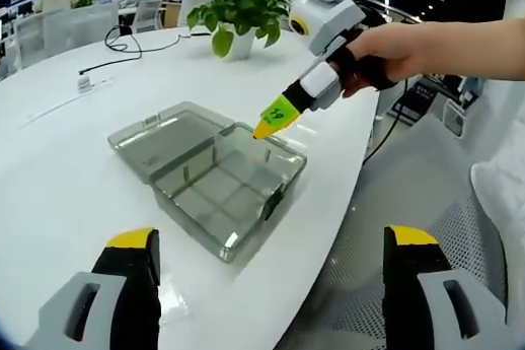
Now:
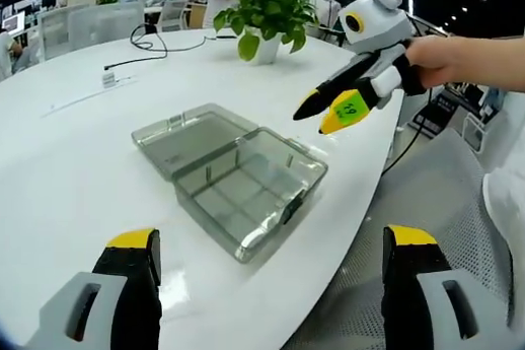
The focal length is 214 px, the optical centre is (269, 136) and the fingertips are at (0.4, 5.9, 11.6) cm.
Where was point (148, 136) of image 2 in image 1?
[125, 140]
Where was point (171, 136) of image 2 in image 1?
[148, 138]
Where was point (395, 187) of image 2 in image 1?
[377, 174]
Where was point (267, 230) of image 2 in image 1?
[248, 228]
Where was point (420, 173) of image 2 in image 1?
[402, 161]
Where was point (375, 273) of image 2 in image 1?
[365, 263]
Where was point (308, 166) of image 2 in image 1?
[287, 160]
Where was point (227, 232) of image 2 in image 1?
[209, 233]
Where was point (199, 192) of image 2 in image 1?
[178, 193]
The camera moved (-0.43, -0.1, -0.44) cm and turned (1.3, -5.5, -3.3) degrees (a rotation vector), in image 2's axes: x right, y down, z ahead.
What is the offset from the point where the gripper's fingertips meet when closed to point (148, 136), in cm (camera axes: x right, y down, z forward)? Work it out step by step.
Match in image 1: (125, 140)
Lens distortion: too large to triangulate
Estimated depth ≈ 27.8 cm
Right of the camera ≈ -17.8 cm
Down from the camera ≈ -0.1 cm
From the fingertips = (right, down, depth) - fingertips = (-17.8, -0.1, 27.8) - (0.4, 5.9, 11.6) = (-18.2, -6.0, 16.2) cm
Between the fingers? no
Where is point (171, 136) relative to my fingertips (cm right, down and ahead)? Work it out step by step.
Match in image 1: (148, 138)
Lens distortion: too large to triangulate
Estimated depth ≈ 29.3 cm
Right of the camera ≈ -14.4 cm
Down from the camera ≈ -0.1 cm
From the fingertips = (right, down, depth) - fingertips = (-14.4, -0.1, 29.3) - (0.4, 5.9, 11.6) = (-14.8, -6.0, 17.7) cm
Between the fingers? no
